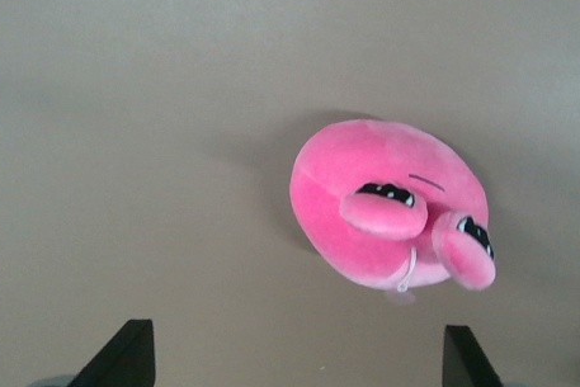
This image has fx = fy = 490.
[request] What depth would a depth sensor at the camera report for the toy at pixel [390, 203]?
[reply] Somewhere near 33.6 cm.
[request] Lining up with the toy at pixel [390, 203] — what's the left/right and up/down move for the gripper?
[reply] Go 5.1 cm to the right and 2.4 cm up.
